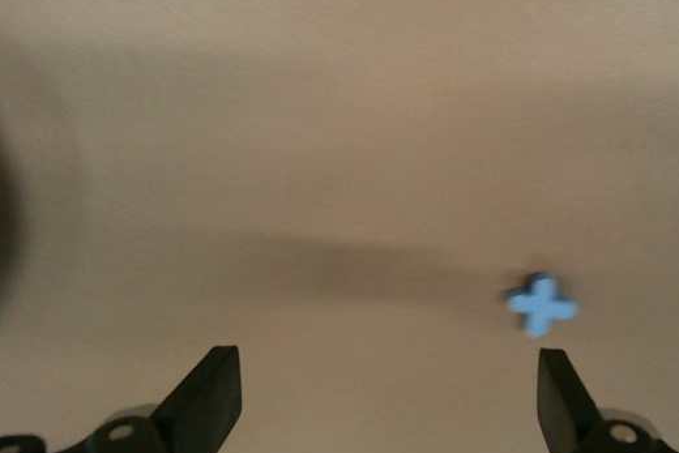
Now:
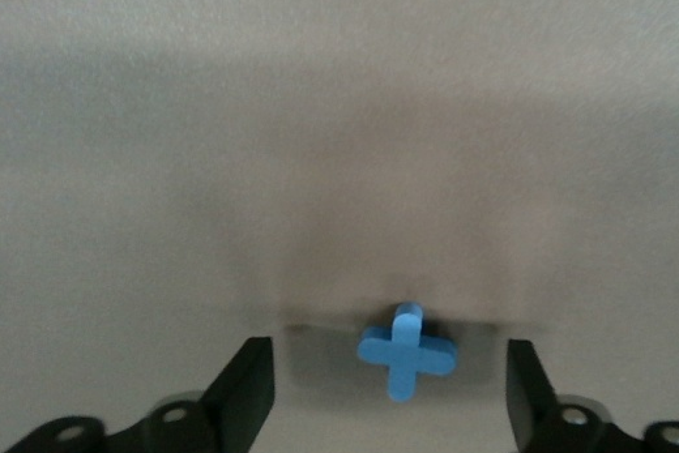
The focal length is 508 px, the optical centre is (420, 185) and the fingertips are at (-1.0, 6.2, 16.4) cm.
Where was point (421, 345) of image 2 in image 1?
[553, 299]
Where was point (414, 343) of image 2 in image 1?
[548, 298]
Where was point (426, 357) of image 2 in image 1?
[556, 307]
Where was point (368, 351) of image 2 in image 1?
[517, 304]
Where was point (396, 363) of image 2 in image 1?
[535, 312]
